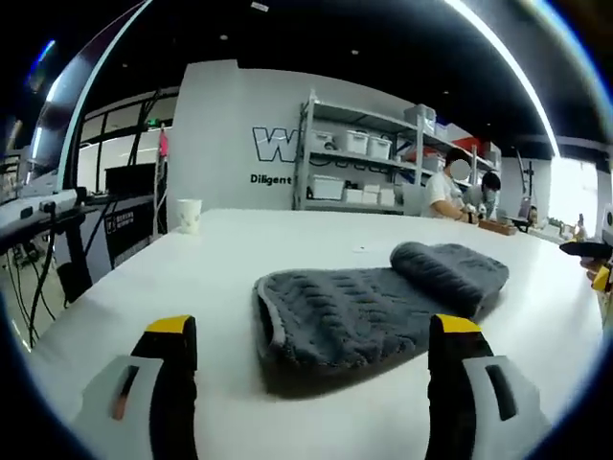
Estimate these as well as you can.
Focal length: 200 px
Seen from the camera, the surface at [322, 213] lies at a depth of 38.4 in.
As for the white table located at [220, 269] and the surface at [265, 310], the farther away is the white table located at [220, 269].
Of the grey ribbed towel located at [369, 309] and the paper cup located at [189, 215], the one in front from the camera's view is the grey ribbed towel.
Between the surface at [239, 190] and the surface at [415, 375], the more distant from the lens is the surface at [239, 190].
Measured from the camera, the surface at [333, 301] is 7.8 in away.
